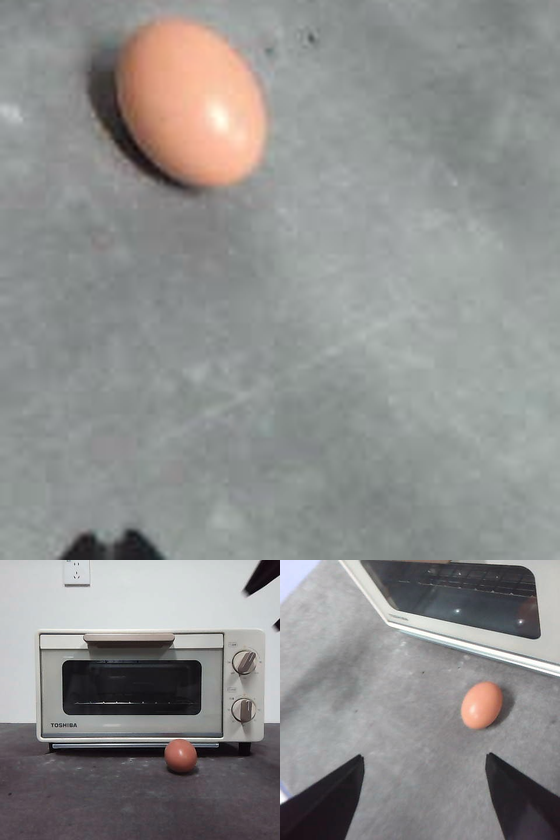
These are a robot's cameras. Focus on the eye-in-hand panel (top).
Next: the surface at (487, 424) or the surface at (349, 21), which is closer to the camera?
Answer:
The surface at (487, 424)
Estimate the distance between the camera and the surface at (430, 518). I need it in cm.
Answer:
41.2 centimetres
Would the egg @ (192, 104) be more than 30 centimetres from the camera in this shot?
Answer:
Yes
